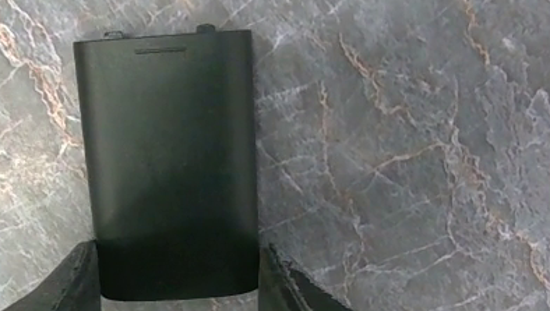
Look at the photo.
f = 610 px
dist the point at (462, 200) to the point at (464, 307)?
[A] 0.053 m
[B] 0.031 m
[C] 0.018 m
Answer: [B] 0.031 m
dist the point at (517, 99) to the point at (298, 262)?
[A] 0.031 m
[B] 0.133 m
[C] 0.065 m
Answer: [C] 0.065 m
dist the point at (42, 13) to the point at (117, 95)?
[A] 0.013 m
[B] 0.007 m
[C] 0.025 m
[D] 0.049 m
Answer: [C] 0.025 m
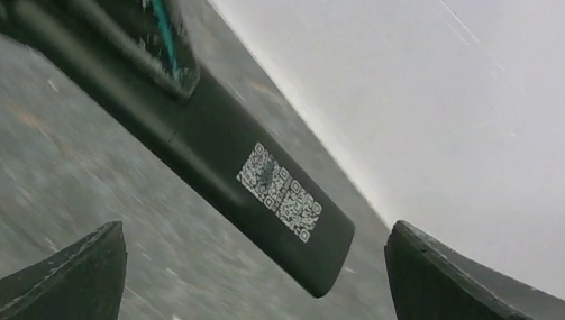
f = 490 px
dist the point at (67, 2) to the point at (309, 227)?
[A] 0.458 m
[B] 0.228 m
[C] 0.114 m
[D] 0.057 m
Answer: [C] 0.114 m
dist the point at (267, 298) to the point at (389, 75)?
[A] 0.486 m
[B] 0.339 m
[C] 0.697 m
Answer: [B] 0.339 m
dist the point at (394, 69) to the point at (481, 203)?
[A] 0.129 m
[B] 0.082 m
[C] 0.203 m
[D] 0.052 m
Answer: [C] 0.203 m
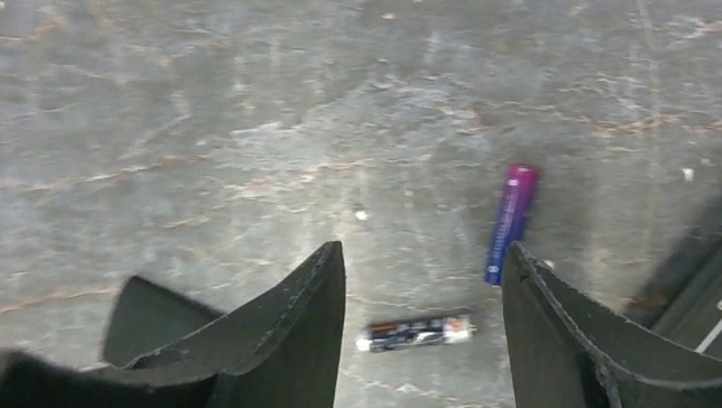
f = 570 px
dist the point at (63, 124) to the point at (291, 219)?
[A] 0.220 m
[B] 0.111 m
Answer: [B] 0.111 m
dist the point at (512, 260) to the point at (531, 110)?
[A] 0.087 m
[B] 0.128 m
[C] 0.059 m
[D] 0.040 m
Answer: [A] 0.087 m
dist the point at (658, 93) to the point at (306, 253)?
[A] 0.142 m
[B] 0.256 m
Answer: [A] 0.142 m
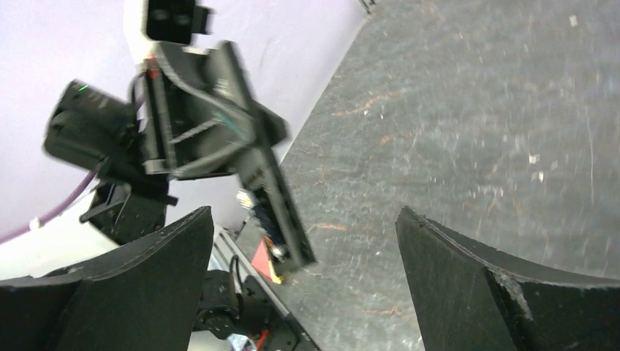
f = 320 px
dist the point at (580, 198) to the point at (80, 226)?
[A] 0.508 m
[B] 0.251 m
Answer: [A] 0.508 m
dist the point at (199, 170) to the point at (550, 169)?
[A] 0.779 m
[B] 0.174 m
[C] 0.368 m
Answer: [C] 0.368 m
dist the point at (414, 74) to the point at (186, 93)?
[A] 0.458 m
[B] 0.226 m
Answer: [A] 0.458 m
